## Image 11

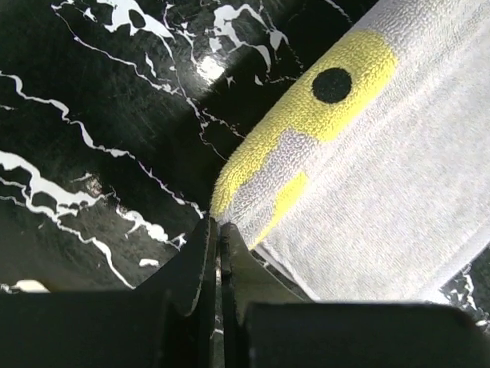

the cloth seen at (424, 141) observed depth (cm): 25
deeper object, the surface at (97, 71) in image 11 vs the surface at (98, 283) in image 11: surface at (98, 283) in image 11
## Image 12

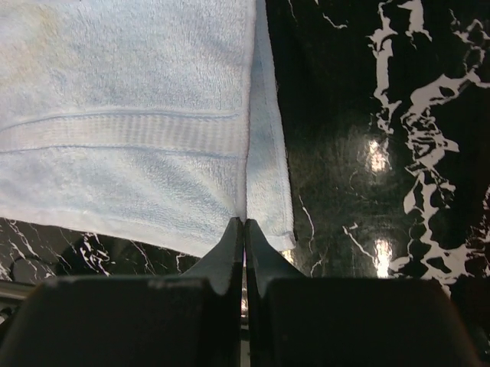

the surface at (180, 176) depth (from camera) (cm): 20
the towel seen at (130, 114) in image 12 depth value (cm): 19
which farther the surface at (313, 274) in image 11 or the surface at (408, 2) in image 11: surface at (313, 274) in image 11
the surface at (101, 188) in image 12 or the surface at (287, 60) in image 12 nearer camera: surface at (287, 60) in image 12
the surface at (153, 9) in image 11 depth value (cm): 19
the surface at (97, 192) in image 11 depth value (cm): 21
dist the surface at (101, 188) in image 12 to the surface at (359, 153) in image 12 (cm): 19
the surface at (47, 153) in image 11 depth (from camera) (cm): 20
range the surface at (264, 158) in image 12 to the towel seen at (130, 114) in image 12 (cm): 9
